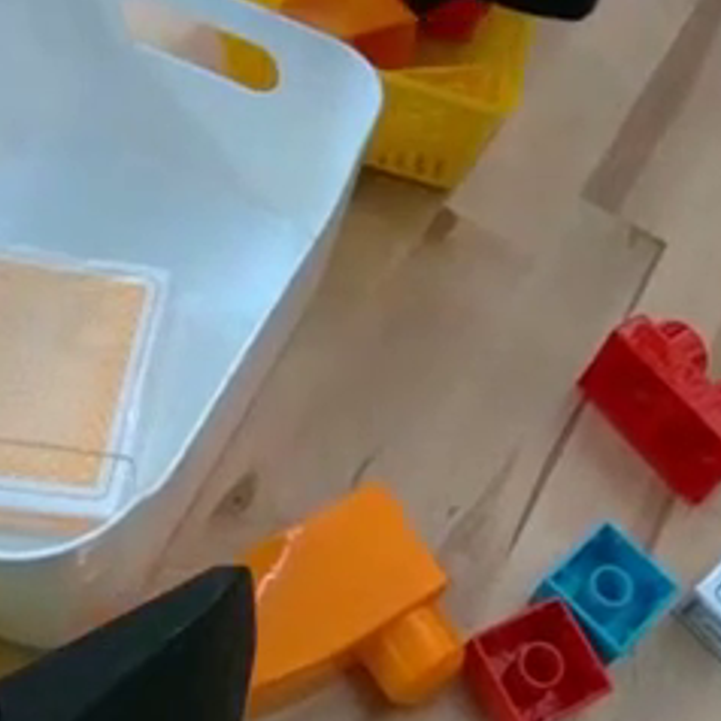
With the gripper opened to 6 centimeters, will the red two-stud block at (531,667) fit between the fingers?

Yes

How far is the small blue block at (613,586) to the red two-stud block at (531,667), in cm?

3.7

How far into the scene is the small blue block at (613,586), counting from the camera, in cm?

30.5

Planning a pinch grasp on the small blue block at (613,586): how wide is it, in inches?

1.3

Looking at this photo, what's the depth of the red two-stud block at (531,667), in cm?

29.0

